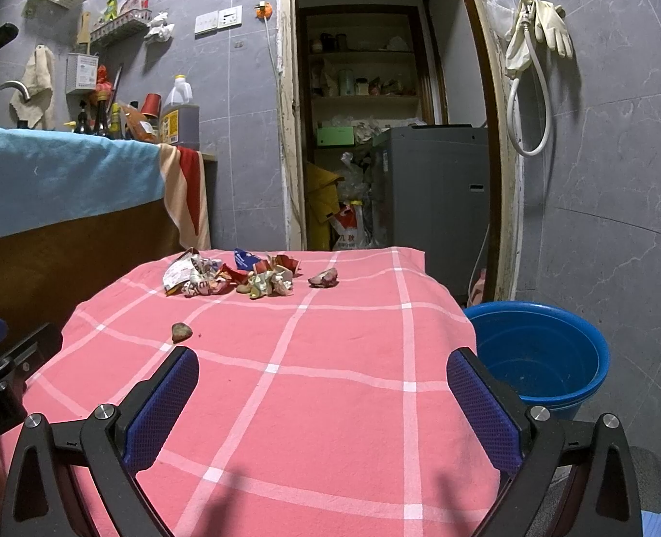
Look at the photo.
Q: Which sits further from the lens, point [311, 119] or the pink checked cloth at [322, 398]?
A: point [311, 119]
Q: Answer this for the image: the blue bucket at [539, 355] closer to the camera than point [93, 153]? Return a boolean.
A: False
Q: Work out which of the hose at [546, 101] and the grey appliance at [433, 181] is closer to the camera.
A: hose
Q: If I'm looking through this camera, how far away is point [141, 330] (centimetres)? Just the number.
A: 25.9
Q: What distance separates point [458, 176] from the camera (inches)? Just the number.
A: 46.0
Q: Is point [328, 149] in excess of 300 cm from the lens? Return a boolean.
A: False
